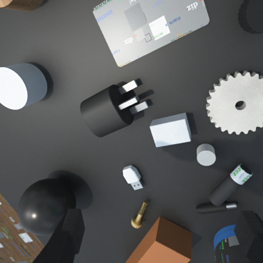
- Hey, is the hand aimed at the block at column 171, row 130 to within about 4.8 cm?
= yes
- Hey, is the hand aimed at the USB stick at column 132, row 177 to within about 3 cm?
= no
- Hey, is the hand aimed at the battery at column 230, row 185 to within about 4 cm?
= no
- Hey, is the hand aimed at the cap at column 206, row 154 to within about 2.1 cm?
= no
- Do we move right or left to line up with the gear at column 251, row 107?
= right
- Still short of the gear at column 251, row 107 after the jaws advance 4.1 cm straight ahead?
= yes
